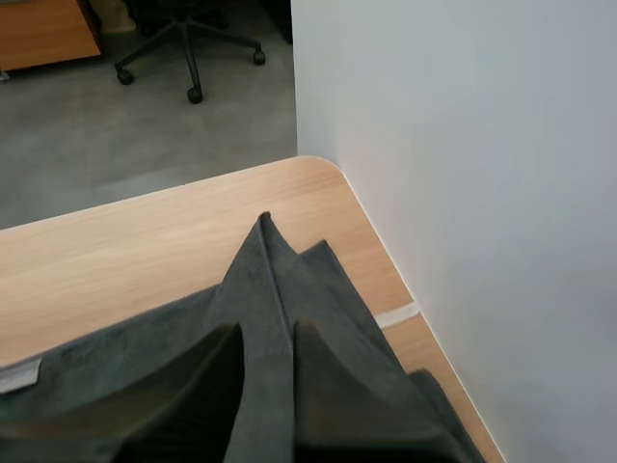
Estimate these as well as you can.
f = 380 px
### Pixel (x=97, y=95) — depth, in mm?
1599 millimetres from the camera.

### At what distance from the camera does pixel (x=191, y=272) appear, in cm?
Looks like 36.5 centimetres.

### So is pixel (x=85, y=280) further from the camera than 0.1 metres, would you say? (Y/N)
Y.

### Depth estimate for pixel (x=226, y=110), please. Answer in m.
Looks like 1.555 metres.

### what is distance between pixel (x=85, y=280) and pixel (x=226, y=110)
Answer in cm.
Around 133.7 centimetres.

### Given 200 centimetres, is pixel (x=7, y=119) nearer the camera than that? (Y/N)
Y.

